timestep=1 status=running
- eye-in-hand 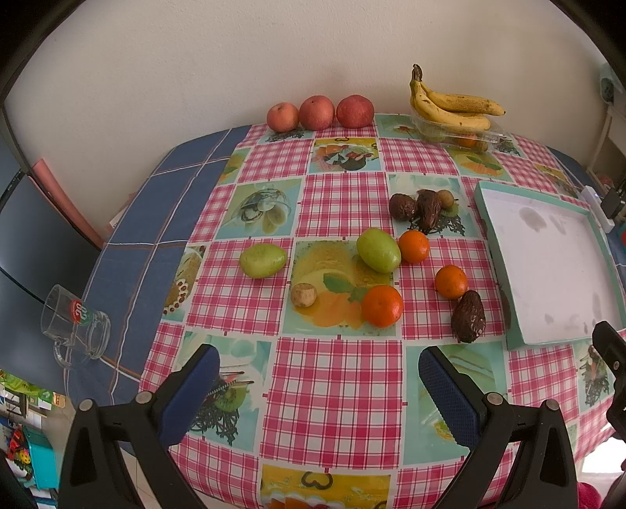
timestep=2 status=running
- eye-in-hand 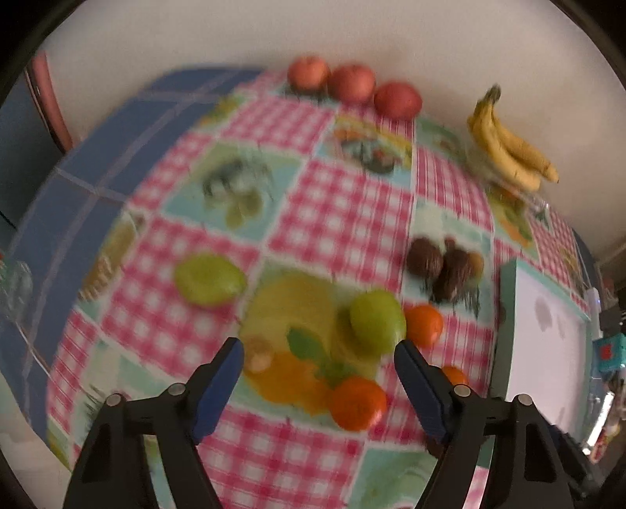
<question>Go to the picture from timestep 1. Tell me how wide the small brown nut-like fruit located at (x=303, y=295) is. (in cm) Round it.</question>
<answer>3 cm</answer>
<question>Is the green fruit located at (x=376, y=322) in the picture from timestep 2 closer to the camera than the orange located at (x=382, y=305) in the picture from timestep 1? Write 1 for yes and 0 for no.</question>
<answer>1</answer>
